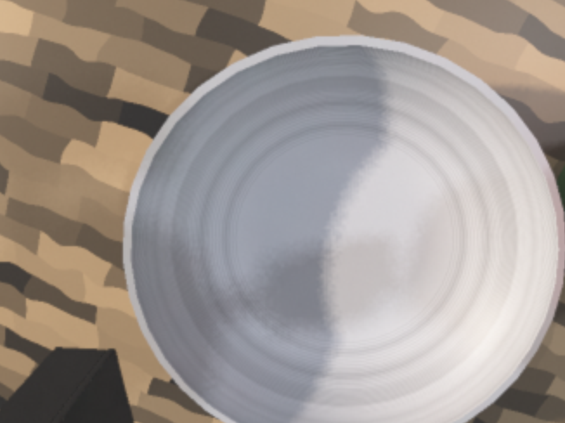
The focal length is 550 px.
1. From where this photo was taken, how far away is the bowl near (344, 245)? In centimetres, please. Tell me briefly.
21.0 cm from the camera.
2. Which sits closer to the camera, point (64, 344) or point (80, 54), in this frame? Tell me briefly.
Closer: point (80, 54)
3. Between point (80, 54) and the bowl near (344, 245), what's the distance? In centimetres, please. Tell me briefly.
Best guess: 13.0 cm.
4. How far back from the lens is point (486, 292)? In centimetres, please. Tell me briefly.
Close to 19.9 cm.
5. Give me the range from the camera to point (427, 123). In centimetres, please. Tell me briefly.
It's 18.8 cm away.
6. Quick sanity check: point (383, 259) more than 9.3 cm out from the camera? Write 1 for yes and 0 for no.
1
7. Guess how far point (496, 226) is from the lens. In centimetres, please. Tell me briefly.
19.2 cm from the camera.
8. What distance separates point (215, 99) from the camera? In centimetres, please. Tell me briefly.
Somewhere near 17.7 cm.
